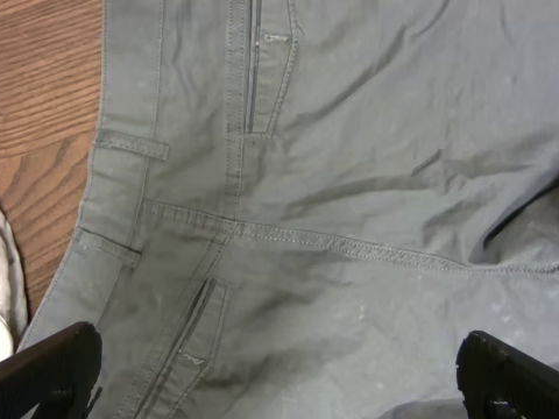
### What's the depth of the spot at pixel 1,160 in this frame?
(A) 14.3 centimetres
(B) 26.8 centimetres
B

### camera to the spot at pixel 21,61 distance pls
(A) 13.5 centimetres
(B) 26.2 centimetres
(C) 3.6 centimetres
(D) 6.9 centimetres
B

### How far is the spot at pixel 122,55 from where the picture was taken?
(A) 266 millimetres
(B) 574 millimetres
A

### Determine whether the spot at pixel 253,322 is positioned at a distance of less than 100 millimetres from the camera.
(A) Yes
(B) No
B

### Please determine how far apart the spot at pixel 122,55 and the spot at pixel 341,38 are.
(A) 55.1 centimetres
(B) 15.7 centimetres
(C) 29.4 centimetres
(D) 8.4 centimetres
B

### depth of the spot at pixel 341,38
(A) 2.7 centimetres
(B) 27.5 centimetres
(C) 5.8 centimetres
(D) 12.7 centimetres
B

